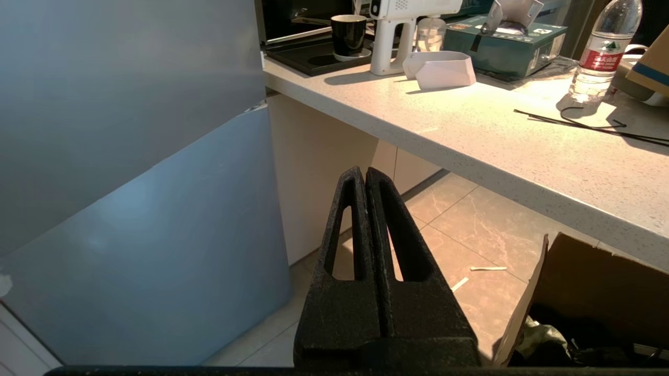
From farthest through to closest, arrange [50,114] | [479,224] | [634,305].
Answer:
[479,224]
[634,305]
[50,114]

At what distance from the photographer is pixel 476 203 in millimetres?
1733

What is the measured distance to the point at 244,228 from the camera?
956 millimetres

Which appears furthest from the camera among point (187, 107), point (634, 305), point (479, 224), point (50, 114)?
point (479, 224)

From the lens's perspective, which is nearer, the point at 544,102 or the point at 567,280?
the point at 544,102

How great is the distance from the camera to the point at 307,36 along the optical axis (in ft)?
3.56

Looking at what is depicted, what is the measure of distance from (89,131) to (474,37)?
827 mm

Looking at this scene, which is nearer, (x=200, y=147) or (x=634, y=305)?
(x=200, y=147)

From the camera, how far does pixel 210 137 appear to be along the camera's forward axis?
0.77 metres

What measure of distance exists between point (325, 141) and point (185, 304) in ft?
2.13

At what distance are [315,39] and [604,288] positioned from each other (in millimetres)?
1158

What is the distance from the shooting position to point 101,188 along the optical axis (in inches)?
25.88

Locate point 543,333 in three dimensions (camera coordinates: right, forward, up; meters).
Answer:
(0.620, 1.001, -0.435)

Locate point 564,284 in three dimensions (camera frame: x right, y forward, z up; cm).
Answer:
(74.3, 109.0, -31.4)

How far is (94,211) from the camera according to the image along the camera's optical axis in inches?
26.30

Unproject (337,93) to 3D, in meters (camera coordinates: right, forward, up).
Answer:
(0.005, 0.738, 0.206)

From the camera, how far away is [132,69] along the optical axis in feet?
1.99

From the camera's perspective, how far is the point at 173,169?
0.74m

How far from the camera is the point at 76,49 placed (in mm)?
542

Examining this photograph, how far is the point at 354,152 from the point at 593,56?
2.506 ft

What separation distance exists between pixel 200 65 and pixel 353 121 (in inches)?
12.86

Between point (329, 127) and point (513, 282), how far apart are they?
97.0 cm

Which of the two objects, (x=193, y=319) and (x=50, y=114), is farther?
(x=193, y=319)
